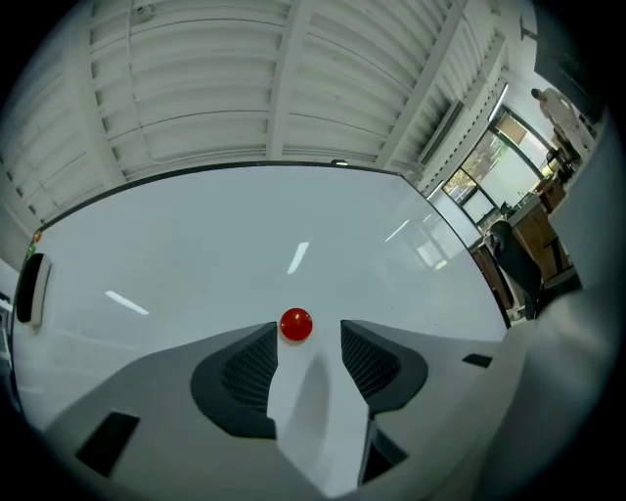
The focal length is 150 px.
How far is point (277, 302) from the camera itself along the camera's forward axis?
0.139 meters

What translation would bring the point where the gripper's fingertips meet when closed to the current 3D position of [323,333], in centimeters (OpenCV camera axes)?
(0.3, 3.1, 2.4)

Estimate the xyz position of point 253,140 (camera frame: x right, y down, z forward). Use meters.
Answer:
(-0.568, -1.060, 1.204)

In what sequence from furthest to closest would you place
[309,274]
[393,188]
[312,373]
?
[393,188], [309,274], [312,373]

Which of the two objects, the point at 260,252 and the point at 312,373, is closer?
the point at 312,373

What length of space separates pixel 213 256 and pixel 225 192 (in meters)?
0.117

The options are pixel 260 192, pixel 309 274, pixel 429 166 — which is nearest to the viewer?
pixel 309 274

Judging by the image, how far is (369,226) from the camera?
9.93 inches

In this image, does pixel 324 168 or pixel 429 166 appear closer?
pixel 324 168

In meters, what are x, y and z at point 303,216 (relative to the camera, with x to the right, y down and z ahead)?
(-0.012, -0.048, 0.218)

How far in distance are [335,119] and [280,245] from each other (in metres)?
1.867

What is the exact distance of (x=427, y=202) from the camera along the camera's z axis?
1.509 feet

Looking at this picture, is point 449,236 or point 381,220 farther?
point 449,236

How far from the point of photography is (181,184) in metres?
0.188

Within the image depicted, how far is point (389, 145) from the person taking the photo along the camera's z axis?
1854mm

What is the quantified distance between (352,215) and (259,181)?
0.176 m

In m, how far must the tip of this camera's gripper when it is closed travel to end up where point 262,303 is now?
0.061

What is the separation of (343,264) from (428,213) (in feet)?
1.373

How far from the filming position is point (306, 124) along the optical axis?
4.198 ft

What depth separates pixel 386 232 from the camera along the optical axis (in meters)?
0.259

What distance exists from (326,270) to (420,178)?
3.970m

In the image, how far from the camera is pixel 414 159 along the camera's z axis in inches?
96.54

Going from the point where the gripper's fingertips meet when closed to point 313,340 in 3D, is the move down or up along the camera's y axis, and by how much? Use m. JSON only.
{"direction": "down", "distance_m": 0.034}

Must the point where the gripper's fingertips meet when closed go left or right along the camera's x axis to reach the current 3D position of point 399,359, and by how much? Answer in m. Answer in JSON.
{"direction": "right", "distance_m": 0.025}

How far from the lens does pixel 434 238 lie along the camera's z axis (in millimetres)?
318

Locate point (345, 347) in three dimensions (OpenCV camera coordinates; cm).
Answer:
(2.3, 6.8, 8.8)

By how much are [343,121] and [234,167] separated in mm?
1811
